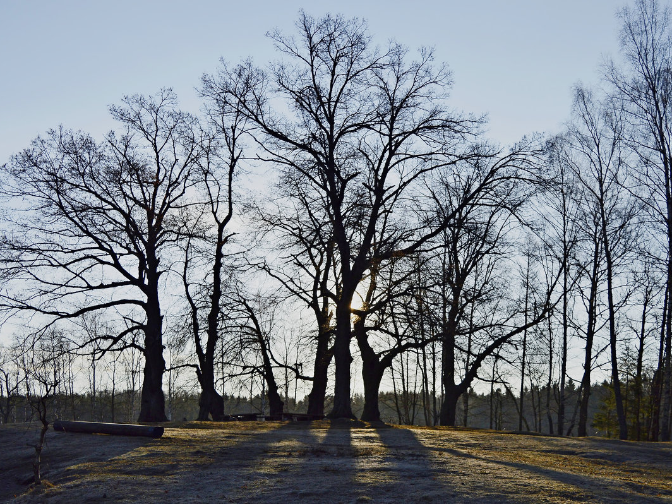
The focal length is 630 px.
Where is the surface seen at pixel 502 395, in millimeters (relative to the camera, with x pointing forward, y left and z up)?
(59236, -15692, -13489)

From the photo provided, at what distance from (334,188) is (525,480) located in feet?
47.0

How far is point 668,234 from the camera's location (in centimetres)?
2299

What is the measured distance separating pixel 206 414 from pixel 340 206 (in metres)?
10.6

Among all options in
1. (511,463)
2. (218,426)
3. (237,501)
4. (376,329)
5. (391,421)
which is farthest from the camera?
(391,421)

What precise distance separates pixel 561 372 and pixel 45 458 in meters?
27.1

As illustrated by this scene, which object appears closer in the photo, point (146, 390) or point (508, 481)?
point (508, 481)

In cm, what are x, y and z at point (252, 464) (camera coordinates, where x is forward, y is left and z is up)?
(1126, 150, -381)

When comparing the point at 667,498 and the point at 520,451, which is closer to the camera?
the point at 667,498

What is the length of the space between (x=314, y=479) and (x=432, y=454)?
366 cm

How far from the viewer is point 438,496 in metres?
8.64

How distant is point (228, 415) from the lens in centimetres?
2669

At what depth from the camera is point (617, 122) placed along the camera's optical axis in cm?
2650

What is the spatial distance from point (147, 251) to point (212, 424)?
26.6 feet

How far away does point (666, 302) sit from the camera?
26.3 meters

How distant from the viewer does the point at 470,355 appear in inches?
958

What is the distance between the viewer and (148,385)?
25524 mm

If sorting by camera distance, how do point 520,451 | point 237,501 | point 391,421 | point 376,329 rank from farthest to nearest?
point 391,421 → point 376,329 → point 520,451 → point 237,501

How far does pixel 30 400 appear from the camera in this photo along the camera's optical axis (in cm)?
1144

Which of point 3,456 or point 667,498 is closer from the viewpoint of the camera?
point 667,498

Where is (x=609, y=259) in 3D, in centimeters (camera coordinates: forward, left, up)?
(2766, -1202, -32)

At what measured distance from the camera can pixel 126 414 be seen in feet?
261

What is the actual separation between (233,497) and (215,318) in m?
17.4
